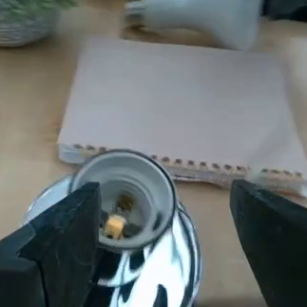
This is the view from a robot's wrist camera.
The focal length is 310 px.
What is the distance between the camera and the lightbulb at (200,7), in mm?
roughly 274 mm

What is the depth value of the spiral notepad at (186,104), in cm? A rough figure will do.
roughly 25 cm

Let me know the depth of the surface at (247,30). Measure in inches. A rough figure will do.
roughly 11 in

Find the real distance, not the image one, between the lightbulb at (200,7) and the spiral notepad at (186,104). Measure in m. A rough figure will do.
roughly 0.10 m

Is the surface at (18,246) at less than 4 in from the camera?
yep

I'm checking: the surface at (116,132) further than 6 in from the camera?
yep

